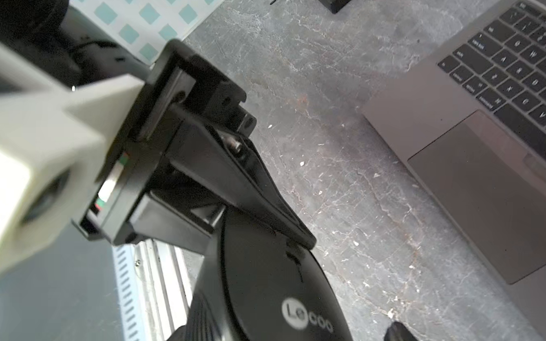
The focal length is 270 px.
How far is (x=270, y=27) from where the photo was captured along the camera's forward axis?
475 mm

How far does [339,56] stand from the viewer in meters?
0.388

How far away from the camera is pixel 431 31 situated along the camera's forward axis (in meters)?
0.337

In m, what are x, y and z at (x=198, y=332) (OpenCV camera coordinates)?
(-0.021, 0.043, 0.076)

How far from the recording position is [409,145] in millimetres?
296

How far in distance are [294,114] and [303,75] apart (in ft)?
0.195

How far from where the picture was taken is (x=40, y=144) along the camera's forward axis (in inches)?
2.58

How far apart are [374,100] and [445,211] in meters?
0.148

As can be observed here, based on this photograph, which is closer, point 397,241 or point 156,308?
point 397,241

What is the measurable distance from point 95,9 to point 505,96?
0.673 meters

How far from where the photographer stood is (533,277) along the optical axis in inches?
8.32

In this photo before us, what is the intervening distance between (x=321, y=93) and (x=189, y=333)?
0.347 meters

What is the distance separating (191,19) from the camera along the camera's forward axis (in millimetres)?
638

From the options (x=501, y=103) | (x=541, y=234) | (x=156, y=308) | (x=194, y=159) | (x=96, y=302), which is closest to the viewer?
(x=194, y=159)

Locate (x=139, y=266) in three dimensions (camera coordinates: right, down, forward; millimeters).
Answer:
(-201, 137, 421)

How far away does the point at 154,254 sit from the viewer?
41.8 cm

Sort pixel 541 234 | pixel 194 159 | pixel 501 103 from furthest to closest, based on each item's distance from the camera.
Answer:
pixel 501 103
pixel 541 234
pixel 194 159

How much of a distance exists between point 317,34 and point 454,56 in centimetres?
19.4

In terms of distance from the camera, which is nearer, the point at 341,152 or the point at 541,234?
the point at 541,234

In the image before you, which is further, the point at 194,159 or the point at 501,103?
the point at 501,103

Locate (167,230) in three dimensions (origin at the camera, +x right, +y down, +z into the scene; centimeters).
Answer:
(-5.0, 2.8, 13.4)

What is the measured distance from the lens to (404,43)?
1.144 ft

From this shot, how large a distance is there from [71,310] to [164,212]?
0.472 meters
